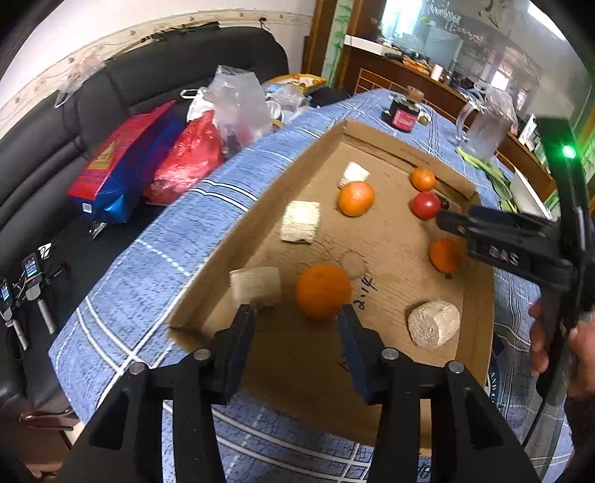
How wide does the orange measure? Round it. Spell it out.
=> Four centimetres
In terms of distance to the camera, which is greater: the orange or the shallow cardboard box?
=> The shallow cardboard box
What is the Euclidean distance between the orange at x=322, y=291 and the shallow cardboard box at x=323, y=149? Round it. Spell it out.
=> Seventeen centimetres
